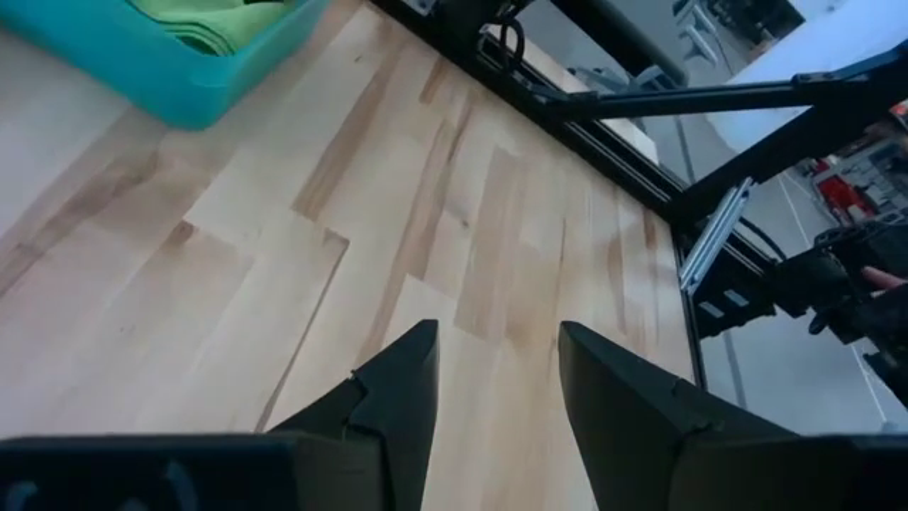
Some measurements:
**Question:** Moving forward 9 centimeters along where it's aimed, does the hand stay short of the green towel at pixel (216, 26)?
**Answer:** Yep

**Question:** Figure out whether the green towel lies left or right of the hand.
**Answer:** left

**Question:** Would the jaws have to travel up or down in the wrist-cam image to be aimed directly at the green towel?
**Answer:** up

